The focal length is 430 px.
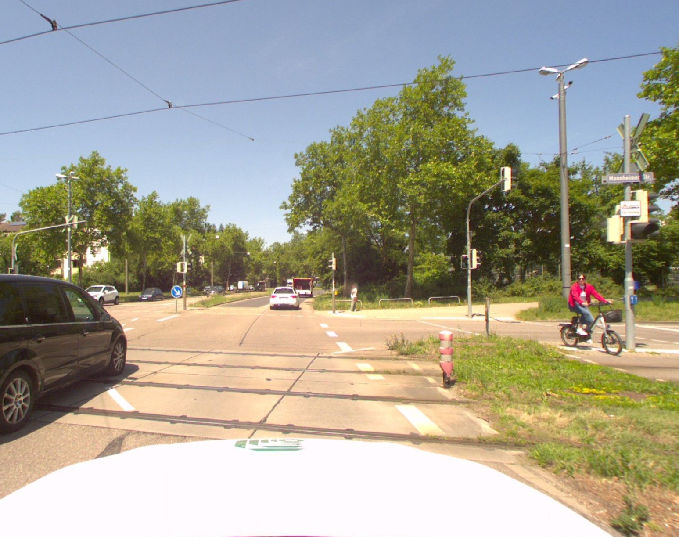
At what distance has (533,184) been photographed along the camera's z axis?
31449 millimetres

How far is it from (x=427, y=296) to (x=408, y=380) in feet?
87.1

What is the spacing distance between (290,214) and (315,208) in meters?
2.91

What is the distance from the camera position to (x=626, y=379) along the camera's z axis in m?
7.15

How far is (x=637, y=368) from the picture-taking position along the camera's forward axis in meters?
8.72

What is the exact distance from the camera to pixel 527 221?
38.6m

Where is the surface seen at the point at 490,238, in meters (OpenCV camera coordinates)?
(10.25, -2.06, 32.46)

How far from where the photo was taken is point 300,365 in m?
8.00

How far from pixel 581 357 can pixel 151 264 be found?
62769mm

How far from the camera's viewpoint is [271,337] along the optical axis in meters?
12.2

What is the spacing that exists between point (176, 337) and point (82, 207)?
36500mm

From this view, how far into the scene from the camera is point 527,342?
35.9ft

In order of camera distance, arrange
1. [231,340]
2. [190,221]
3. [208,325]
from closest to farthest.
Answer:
[231,340] → [208,325] → [190,221]

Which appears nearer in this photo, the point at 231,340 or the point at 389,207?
the point at 231,340

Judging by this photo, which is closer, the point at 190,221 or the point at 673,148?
the point at 673,148

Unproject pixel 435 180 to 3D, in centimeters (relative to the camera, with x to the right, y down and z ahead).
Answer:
(481, -460, 2398)

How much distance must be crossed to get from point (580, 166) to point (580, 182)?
615 centimetres

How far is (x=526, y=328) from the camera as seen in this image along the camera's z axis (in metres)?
16.1

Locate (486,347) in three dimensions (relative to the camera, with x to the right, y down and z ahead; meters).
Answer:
(3.14, 1.74, 10.17)

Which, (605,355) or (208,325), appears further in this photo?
(208,325)

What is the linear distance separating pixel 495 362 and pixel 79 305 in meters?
7.34

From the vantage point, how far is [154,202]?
4927 cm

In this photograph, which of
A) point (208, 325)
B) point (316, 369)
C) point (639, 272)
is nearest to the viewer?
point (316, 369)
